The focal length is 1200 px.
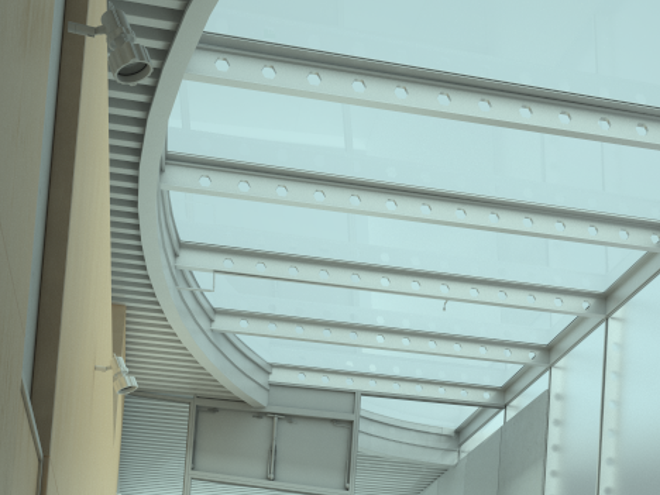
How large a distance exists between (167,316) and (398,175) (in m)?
2.97

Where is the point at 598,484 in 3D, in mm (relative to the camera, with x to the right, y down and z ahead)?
(2672, 2207, 12018)

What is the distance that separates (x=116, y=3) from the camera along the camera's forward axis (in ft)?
25.9

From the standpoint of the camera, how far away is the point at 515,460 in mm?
14887

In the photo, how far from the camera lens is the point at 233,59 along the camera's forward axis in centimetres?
908

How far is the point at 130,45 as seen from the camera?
3894 mm

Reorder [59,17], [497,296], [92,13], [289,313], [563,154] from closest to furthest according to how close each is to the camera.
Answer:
1. [59,17]
2. [92,13]
3. [563,154]
4. [497,296]
5. [289,313]

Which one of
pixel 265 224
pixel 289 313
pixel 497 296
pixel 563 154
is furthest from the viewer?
pixel 289 313

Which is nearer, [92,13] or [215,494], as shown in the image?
[92,13]

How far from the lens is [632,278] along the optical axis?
40.1ft

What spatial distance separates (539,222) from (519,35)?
2.57 m

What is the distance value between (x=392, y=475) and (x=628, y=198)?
18.7 feet

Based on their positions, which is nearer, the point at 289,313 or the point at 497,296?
the point at 497,296

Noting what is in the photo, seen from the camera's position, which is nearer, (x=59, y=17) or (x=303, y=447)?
(x=59, y=17)

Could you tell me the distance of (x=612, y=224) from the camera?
1117 centimetres

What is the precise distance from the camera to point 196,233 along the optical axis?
12.0 metres

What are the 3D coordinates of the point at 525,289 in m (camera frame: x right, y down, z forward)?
(1.95, 0.37, 12.70)

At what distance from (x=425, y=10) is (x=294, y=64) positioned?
1.04 meters

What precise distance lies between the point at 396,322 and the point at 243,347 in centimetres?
197

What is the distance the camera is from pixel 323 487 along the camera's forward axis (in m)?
15.1

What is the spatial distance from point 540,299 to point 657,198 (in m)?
2.21

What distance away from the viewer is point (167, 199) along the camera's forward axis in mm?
11125

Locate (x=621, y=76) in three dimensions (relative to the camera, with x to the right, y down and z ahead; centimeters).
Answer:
(202, -113, 913)
